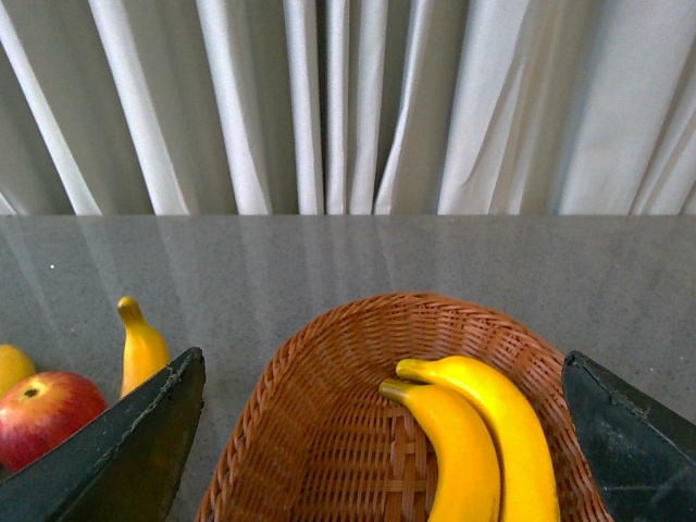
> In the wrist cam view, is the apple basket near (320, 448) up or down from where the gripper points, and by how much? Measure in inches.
down 8.5 in
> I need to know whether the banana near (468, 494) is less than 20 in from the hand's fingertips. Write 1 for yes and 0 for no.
1
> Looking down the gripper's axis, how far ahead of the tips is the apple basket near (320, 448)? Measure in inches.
5.5 in
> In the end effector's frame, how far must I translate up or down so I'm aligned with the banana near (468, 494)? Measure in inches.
down 6.8 in
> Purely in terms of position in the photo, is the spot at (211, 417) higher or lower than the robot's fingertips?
lower
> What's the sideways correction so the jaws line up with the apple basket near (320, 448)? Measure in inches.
left 1.2 in
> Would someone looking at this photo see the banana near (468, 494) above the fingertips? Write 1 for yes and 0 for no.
0
